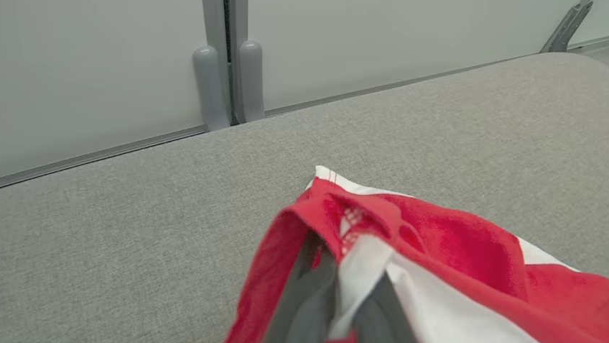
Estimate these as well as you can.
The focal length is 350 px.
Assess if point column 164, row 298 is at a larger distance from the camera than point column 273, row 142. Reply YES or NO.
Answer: NO
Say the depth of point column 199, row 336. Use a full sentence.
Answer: Judging by eye, point column 199, row 336 is 19.9 cm from the camera.
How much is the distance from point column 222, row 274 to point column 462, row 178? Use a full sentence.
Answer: Taking depth into account, point column 222, row 274 and point column 462, row 178 are 21.4 cm apart.
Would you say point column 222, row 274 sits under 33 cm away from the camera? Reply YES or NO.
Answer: YES
